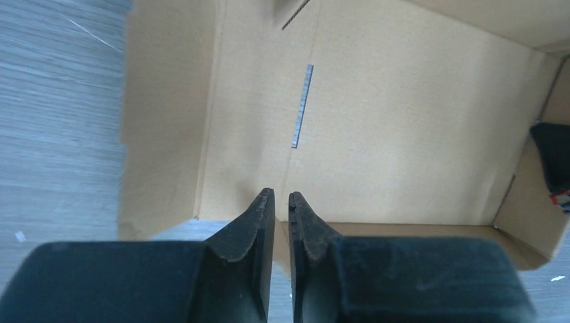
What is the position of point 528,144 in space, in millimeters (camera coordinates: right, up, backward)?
(249, 19, -294)

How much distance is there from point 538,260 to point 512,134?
12.2 centimetres

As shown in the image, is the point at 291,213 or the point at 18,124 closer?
the point at 291,213

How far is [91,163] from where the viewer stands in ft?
0.58

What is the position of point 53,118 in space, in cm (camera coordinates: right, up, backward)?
(-13.1, 2.5, -16.3)

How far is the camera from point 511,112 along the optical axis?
0.907 ft

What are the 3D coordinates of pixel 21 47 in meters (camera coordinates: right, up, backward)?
(-0.137, 0.060, -0.150)

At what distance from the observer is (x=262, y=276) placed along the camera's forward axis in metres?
0.09

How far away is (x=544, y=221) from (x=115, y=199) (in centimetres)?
36.6

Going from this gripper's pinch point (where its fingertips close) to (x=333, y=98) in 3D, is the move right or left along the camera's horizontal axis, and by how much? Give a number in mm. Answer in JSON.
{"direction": "right", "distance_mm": 38}

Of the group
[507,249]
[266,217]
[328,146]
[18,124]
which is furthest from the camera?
[507,249]

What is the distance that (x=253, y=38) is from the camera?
0.606ft

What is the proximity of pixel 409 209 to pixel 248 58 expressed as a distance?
19.7cm

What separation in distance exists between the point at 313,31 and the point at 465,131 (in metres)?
0.17

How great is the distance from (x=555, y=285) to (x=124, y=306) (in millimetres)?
563

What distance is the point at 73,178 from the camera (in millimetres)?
175

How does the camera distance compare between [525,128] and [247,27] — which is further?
[525,128]

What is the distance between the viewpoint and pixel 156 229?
17.4 centimetres

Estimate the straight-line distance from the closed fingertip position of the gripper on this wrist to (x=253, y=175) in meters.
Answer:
0.07

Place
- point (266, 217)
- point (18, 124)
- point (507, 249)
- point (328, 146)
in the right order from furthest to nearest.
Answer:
point (507, 249)
point (328, 146)
point (18, 124)
point (266, 217)

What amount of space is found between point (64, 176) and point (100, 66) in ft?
0.23

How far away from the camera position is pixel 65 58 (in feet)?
0.52

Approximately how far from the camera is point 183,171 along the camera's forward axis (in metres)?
0.18

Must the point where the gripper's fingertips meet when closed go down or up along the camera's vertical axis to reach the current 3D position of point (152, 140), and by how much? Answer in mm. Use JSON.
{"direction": "up", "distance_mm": 30}

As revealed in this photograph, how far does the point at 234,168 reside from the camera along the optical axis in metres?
0.20

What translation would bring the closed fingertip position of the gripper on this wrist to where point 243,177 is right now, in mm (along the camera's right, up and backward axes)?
(-27, 8, -60)
